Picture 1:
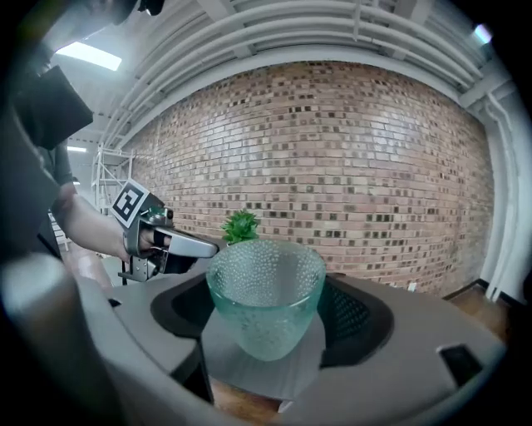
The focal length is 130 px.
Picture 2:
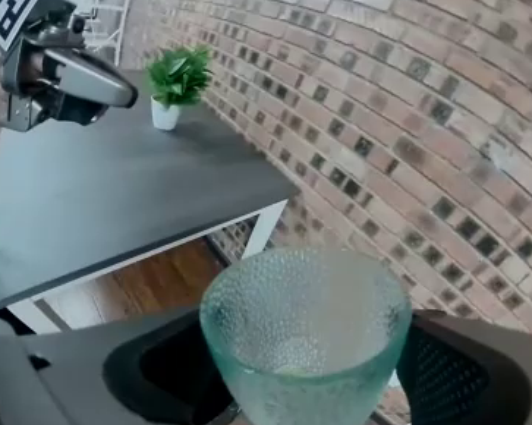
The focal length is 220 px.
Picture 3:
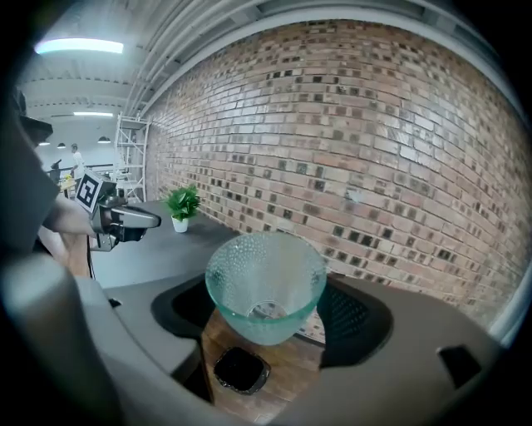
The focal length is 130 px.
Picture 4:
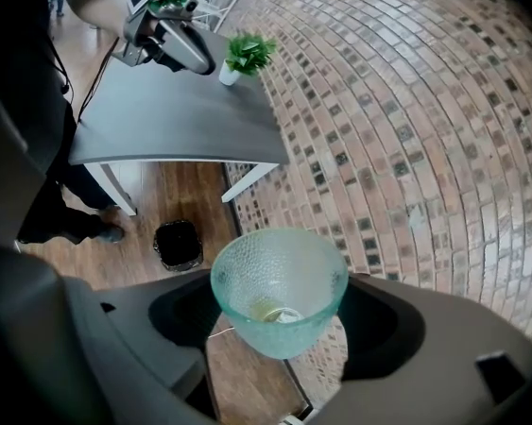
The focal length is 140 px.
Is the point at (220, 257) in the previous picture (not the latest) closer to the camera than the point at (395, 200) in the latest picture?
Yes.
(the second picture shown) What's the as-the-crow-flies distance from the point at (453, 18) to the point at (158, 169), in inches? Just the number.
31.7
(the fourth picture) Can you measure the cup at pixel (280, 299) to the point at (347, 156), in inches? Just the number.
20.7
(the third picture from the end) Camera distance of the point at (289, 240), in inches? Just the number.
32.8
